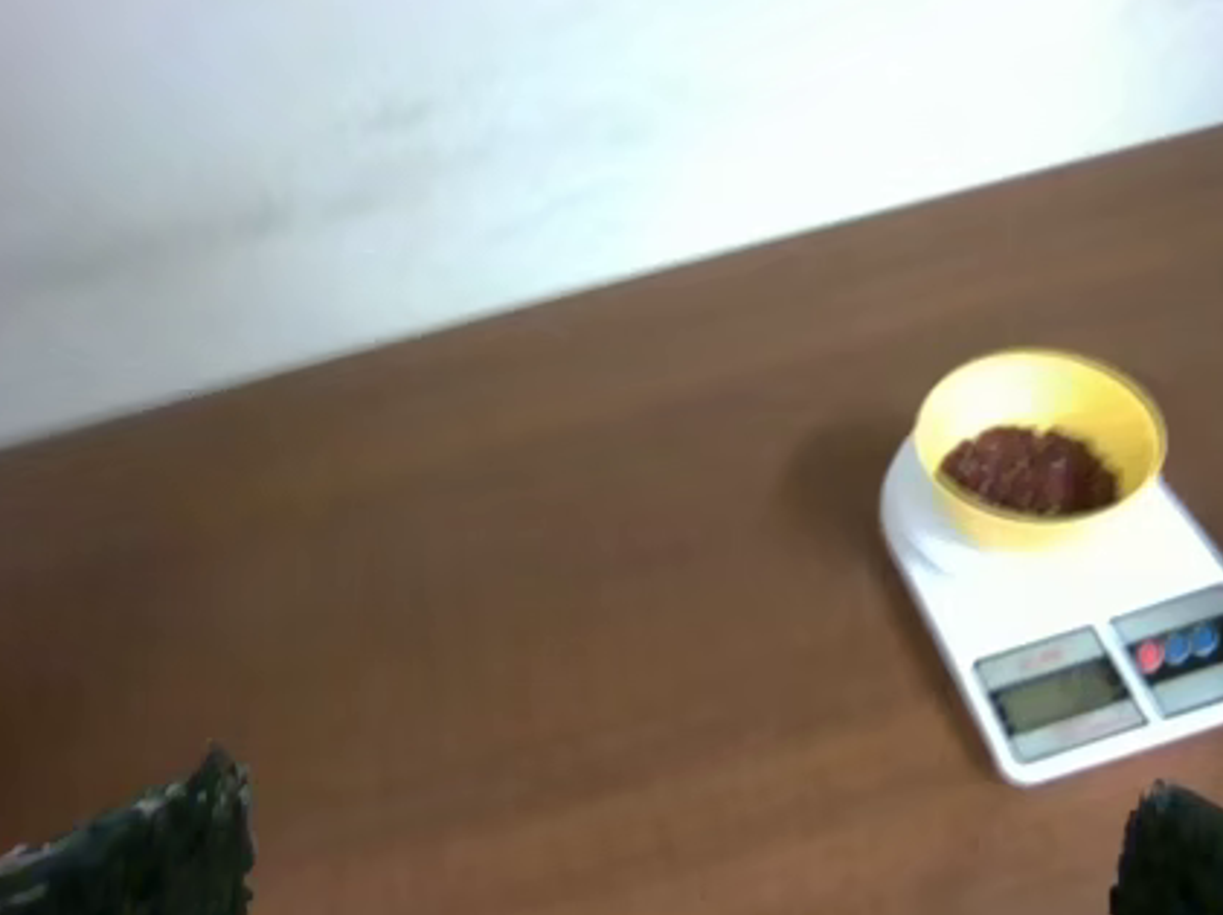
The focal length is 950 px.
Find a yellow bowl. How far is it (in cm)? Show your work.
Position in the image: (1026, 387)
Edge pixels: (998, 354), (1084, 526)
Size in pixels = sqrt((1084 - 998)^2 + (526 - 354)^2) = 192 px
Real size: about 10.5 cm
Distance = focal length * real size / size in pixels = 950 * 10.5 / 192 = 52.0 cm
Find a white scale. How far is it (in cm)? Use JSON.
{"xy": [1116, 652], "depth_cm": 46.8}
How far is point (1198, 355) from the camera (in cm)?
61.9
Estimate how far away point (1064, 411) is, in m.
0.525
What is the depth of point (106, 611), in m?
0.599
